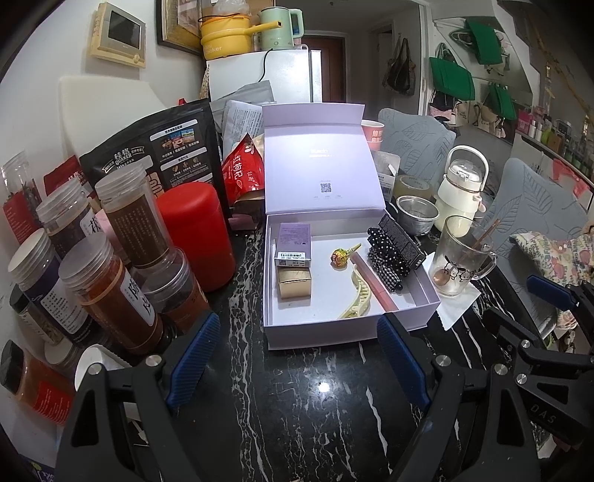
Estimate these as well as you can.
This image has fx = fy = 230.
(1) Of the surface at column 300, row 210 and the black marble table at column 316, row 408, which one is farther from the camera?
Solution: surface at column 300, row 210
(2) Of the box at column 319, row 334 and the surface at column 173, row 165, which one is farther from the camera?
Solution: surface at column 173, row 165
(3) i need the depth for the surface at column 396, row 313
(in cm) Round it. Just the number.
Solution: 24
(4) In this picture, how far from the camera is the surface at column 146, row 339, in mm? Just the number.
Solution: 176
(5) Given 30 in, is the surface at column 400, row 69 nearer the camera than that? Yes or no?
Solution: no
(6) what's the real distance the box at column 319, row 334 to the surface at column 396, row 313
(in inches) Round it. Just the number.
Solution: 4
